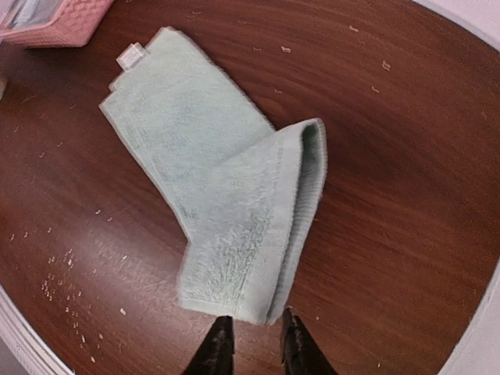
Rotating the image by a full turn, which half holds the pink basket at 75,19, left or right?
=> Left.
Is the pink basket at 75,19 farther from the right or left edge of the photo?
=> Right.
